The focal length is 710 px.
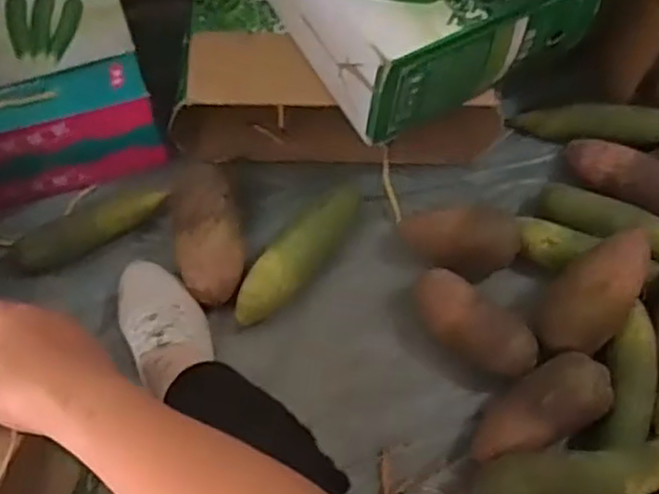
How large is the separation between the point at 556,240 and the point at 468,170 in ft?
0.545

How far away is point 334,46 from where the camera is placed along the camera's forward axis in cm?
73.9

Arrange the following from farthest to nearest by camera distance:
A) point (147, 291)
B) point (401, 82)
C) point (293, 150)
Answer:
point (293, 150), point (147, 291), point (401, 82)

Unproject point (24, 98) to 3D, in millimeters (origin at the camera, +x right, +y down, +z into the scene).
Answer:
(-349, -167, 805)

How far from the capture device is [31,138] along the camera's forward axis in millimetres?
804

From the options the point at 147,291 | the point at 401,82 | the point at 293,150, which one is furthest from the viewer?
the point at 293,150

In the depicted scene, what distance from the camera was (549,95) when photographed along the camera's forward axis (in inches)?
37.35

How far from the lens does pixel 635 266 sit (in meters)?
0.762

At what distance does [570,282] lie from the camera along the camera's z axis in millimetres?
779

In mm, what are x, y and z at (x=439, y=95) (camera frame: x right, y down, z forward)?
(115, -158, 770)

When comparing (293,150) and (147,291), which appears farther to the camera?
(293,150)

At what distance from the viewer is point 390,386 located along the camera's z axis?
0.798m

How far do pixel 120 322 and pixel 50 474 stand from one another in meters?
0.353

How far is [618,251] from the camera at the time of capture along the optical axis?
2.551ft

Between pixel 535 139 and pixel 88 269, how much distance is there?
2.011 feet

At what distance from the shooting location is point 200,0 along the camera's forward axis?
0.875m

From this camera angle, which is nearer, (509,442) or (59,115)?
(509,442)

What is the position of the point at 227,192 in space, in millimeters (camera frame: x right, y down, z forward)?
(-120, -62, 823)

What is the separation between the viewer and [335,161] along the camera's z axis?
3.136 ft

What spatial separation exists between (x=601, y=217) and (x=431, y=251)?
0.200 metres

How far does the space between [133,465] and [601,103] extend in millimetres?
800

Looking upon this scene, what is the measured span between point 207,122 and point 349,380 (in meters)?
0.373

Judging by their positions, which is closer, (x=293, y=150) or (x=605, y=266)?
(x=605, y=266)
